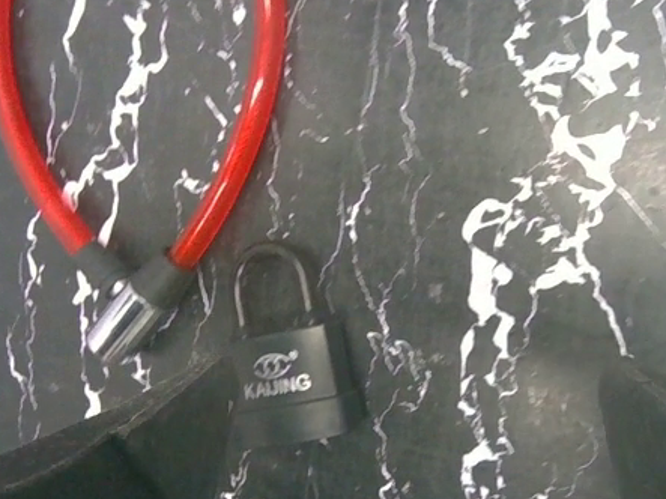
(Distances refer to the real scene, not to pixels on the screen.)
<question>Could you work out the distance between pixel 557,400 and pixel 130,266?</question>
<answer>About 216 mm</answer>
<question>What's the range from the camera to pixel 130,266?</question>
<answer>About 341 mm</answer>
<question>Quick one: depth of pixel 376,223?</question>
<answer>About 286 mm</answer>
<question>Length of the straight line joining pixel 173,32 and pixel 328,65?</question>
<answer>About 83 mm</answer>
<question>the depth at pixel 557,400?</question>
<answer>About 254 mm</answer>
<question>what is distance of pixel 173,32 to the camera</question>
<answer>About 328 mm</answer>
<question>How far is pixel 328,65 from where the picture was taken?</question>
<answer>About 294 mm</answer>
